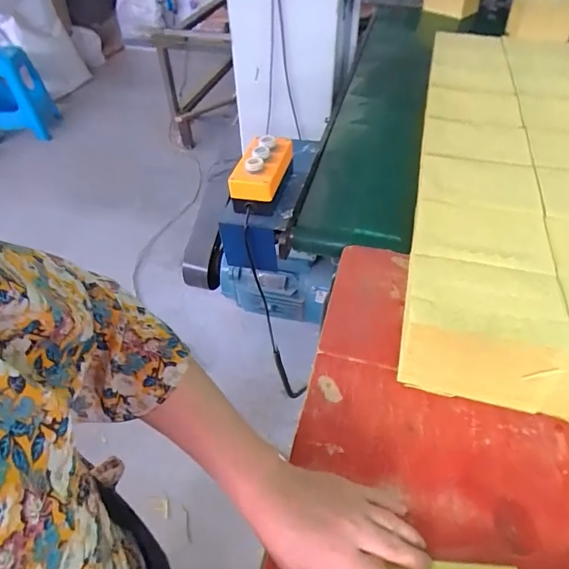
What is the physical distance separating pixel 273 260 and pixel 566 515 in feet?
1.717

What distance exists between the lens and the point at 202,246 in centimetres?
172.8

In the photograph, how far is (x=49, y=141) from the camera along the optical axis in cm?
237.5

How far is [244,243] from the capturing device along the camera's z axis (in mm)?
736

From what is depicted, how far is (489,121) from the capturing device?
2.391 ft

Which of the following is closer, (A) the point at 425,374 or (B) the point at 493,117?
(A) the point at 425,374

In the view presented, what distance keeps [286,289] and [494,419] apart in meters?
0.882

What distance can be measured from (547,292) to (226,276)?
102.7 cm

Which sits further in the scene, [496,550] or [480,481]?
[480,481]

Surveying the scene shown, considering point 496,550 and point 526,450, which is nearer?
point 496,550

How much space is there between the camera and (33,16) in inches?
88.14

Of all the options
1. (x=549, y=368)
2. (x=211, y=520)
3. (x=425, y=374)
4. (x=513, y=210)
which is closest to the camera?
(x=549, y=368)

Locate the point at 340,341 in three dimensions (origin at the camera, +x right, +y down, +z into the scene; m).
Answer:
(0.074, 0.075, 0.549)

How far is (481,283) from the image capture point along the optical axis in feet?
1.559

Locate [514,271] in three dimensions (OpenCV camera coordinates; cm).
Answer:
(27.1, -1.4, 48.8)

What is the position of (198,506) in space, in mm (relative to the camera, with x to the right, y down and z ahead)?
(-260, 673, 1242)

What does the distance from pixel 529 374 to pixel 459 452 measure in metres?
0.112

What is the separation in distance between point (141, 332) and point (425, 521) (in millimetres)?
328

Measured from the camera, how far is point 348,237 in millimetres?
700

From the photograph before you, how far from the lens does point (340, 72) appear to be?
143.6 cm

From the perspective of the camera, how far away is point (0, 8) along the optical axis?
2.157 m

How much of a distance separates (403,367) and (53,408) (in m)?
0.381

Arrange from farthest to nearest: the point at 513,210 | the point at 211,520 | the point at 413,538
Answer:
1. the point at 211,520
2. the point at 513,210
3. the point at 413,538
